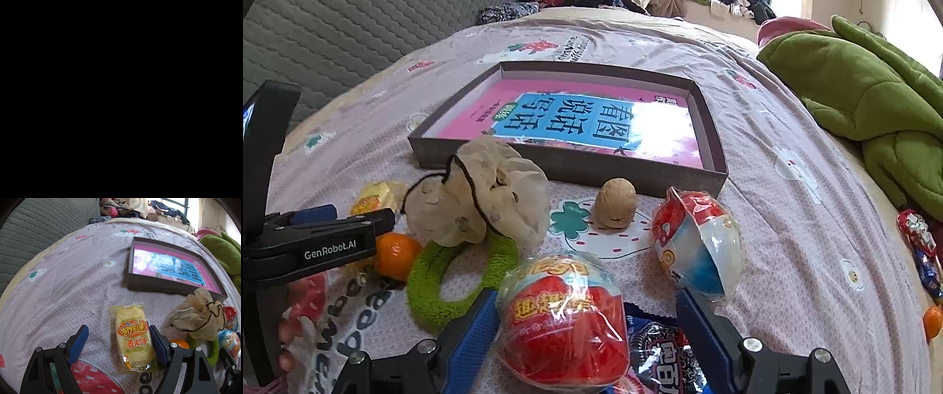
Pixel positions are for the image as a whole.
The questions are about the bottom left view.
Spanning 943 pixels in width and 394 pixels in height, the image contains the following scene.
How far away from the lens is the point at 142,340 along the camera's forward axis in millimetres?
94

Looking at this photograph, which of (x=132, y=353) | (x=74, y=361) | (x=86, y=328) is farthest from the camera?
(x=86, y=328)

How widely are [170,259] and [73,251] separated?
32.8 cm

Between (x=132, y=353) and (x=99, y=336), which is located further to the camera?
(x=99, y=336)

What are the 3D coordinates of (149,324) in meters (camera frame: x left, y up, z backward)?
(-0.044, -0.034, -0.129)

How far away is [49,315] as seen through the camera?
128mm

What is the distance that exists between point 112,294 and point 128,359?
4.09 inches

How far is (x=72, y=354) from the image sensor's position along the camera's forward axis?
0.066m

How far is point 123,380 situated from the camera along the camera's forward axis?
8.0 centimetres

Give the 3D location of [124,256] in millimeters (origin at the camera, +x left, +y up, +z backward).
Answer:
(-16, 121, -232)

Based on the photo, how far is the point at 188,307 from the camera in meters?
0.105

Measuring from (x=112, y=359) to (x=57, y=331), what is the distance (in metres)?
0.089

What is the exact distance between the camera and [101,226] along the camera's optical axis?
1.568ft

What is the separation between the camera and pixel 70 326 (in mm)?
120

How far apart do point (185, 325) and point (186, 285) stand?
91 mm

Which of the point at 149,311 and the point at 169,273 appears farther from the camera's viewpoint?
the point at 169,273

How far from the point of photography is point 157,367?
0.077 meters
